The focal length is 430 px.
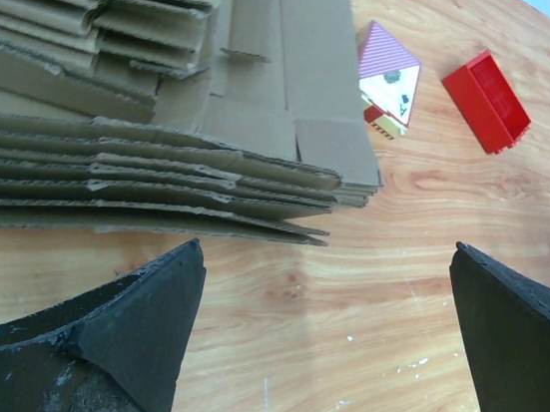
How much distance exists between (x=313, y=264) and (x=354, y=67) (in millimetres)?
152

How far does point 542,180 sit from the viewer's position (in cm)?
49.1

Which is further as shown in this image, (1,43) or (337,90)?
(337,90)

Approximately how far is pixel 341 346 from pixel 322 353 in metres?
0.016

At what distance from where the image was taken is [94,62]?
20.2 cm

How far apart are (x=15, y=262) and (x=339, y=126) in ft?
0.665

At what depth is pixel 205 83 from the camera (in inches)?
9.47

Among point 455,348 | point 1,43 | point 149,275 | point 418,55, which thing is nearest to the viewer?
point 149,275

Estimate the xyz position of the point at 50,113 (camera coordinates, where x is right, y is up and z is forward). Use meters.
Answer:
(-0.102, 0.043, 0.212)

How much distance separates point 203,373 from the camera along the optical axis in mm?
237

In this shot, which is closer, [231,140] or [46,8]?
[46,8]

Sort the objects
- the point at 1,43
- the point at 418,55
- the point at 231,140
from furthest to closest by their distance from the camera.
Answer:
the point at 418,55 → the point at 231,140 → the point at 1,43

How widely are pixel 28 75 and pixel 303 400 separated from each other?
21.8 centimetres

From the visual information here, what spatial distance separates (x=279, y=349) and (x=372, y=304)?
0.082 m

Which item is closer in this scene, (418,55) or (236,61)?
(236,61)

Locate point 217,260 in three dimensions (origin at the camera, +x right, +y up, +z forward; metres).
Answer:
(-0.033, -0.032, 0.260)

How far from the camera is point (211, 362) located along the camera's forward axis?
24.0cm

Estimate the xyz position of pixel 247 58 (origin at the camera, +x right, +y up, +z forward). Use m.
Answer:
(-0.017, 0.093, 0.275)

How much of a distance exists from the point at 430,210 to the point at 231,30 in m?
0.221

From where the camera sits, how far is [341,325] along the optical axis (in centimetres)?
28.7

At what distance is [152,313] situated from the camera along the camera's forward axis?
0.110 meters

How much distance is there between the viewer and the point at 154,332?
111mm

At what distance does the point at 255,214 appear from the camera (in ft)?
0.703
